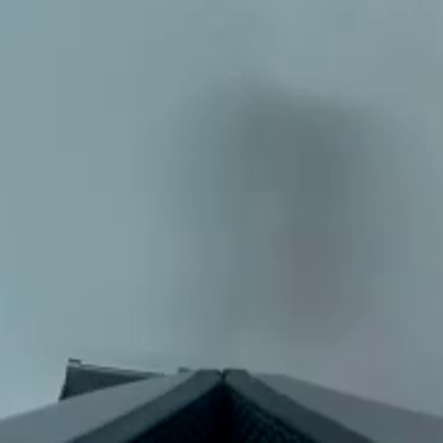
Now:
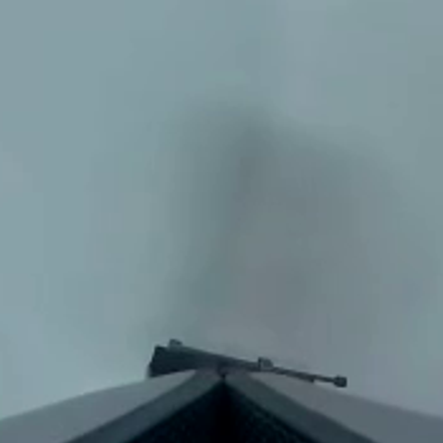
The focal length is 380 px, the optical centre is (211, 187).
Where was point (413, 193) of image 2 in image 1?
[342, 159]
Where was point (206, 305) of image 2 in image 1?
[112, 314]
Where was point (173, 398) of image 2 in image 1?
on the gripper
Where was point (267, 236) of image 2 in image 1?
[169, 229]
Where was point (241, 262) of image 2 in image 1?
[144, 261]
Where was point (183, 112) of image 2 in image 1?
[49, 98]
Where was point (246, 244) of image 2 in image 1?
[146, 240]
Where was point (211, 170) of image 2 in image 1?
[90, 160]
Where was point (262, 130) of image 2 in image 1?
[143, 106]
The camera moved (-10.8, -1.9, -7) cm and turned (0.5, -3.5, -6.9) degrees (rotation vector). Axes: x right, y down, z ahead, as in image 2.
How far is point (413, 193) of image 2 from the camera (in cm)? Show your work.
In image 1: (342, 159)
Lens distortion: too large to triangulate
Depth by eye ≈ 55.4 cm
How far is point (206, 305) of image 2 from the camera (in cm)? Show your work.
In image 1: (112, 314)
Lens distortion: too large to triangulate
Depth by eye ≈ 53.6 cm
